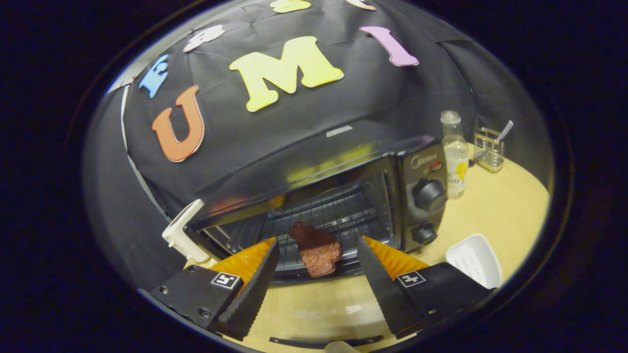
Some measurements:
Q: How far away does point (307, 75) sit from the point where this was shot?
A: The camera is 42.2 cm from point (307, 75).
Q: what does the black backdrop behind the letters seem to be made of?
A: black fabric or sheeting
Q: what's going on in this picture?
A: a gripper with two jaws is in front of an open toaster oven on a table, with a brown, meat-like piece between the jaws and colourful letters on a black backdrop behind.
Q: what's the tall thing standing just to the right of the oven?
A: it's a clear bottle with a bit of yellow on its label.
Q: Work out how much farther point (292, 247) lies from the camera than point (250, 280) does.
A: Close to 19.3 cm.
Q: depth check: point (244, 204) beyond the point seen at (315, 248)? Reply YES or NO.
A: NO
